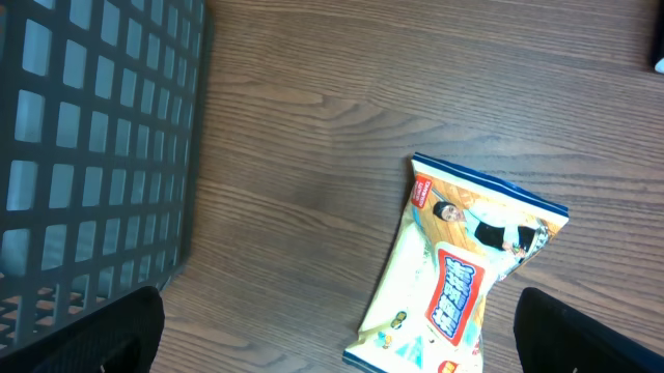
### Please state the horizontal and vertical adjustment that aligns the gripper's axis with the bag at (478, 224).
Right: 12.7cm and down: 8.5cm.

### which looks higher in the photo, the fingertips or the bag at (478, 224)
The bag at (478, 224).

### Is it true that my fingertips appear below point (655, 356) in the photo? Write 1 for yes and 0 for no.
0.

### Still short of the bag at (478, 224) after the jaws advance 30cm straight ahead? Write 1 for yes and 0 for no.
0

